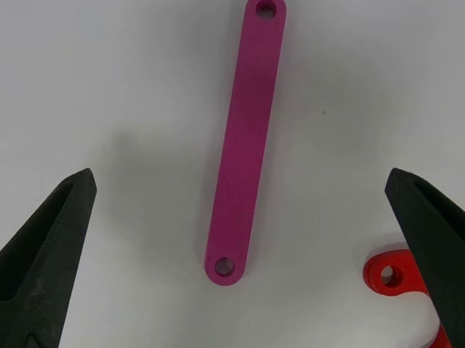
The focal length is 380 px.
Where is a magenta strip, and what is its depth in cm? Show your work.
Location: (244, 141)
Opposite edges: (225, 134), (266, 141)
Apparent span = √((266 - 225)² + (141 - 134)²) = 42 px
Real span ≈ 1.8 cm
Depth = focal length × real span / apparent span = 380 × 1.8 / 42 = 16.3 cm
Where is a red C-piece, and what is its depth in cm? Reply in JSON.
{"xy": [386, 275], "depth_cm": 17.2}
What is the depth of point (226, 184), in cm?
16.4
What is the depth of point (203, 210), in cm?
17.3
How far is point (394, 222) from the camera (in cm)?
17.2
